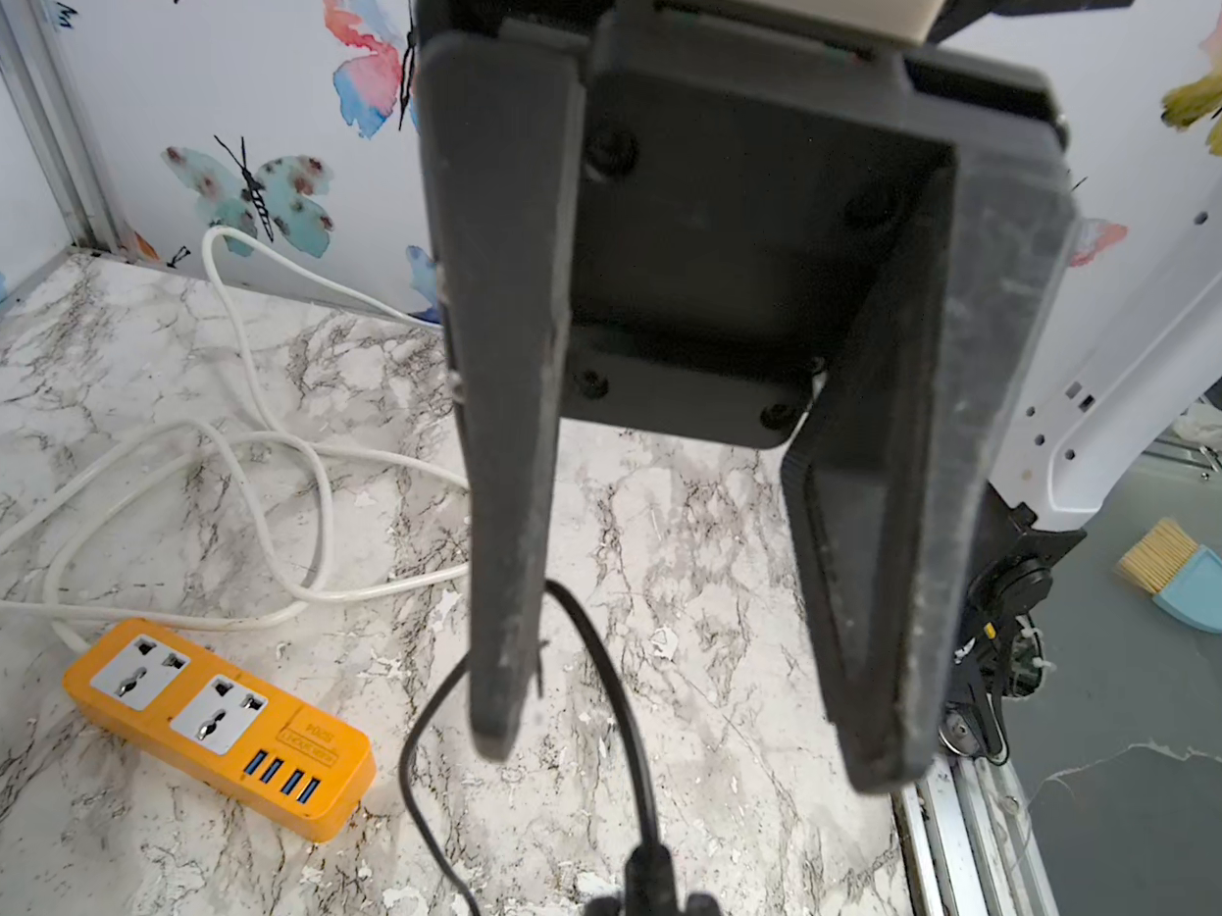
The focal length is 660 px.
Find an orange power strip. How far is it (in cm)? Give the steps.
Location: (150, 687)
Opposite edges: (87, 651), (360, 799)
Span in pixels = √((360 − 87)² + (799 − 651)²) = 311 px
Physical span ≈ 16.5 cm
Distance = focal length × physical span / span in pixels = 660 × 16.5 / 311 = 35.0 cm
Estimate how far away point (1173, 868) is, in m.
0.45
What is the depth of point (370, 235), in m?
0.62
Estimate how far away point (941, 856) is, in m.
0.41
